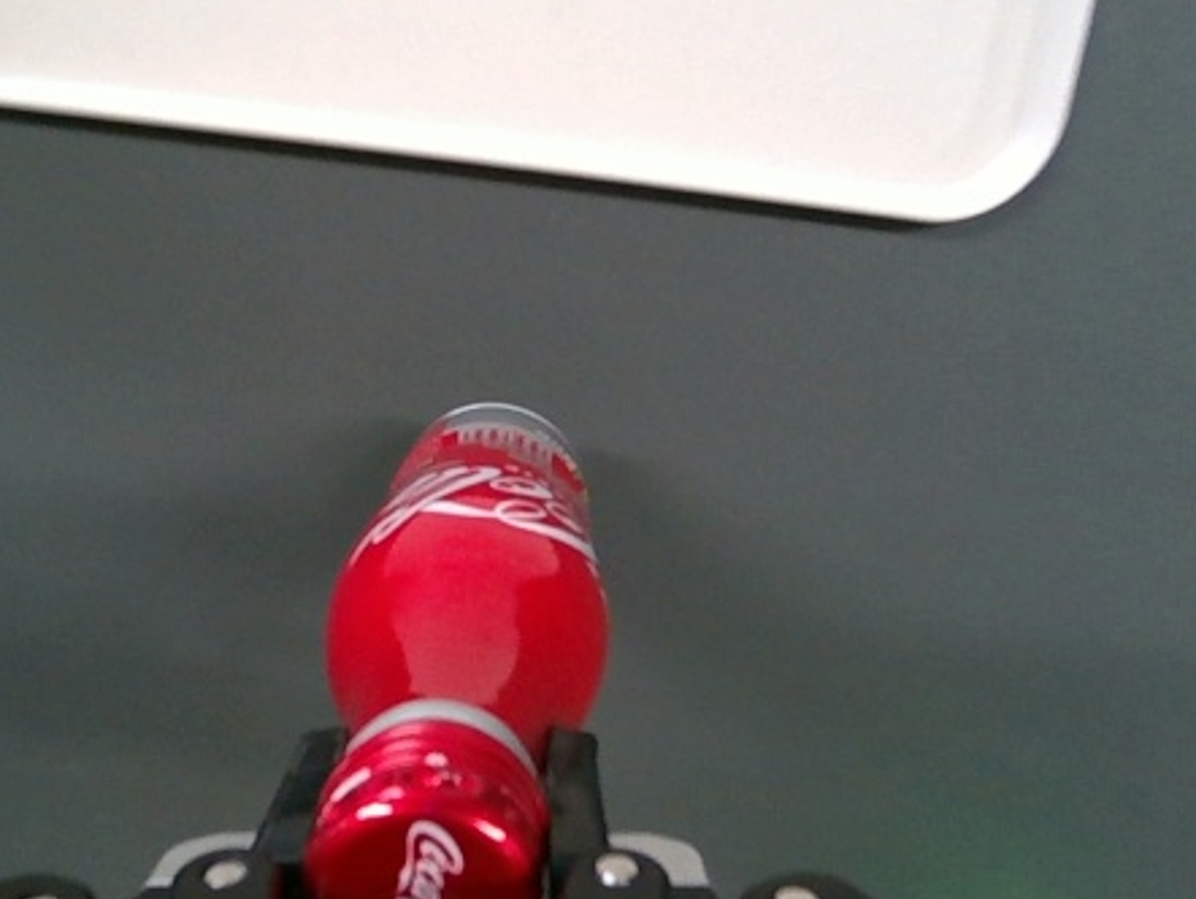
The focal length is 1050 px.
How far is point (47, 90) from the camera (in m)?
0.330
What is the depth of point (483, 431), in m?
0.249
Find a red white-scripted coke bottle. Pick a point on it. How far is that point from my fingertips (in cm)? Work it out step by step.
Where the fingertips would meet: at (434, 790), depth ≈ 15.5 cm
Red white-scripted coke bottle: at (466, 645), depth ≈ 15.9 cm
Forward = object depth − fingertip depth = 15.9 − 15.5 = 0.4 cm
Right of the fingertips ≈ 0.5 cm
Down from the fingertips ≈ -2.1 cm
Distance = √(forward² + right² + down²) = √(0.4² + 0.5² + (-2.1)²) = 2.2 cm
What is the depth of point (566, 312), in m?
0.343
